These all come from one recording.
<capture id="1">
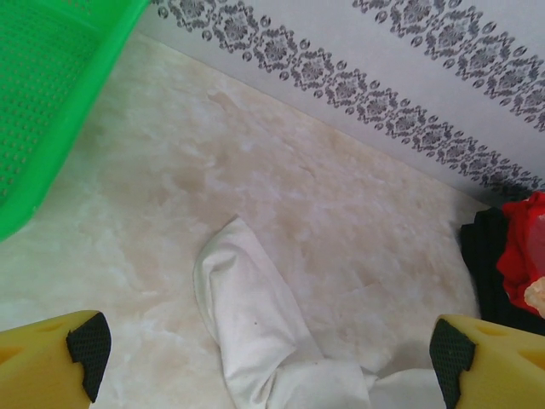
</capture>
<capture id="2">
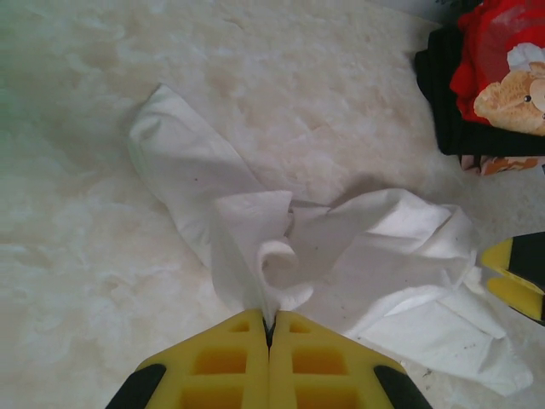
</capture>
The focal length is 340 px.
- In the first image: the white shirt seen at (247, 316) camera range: 33.9cm
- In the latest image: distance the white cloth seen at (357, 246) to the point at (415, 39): 44.2cm
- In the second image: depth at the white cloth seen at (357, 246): 35.1cm
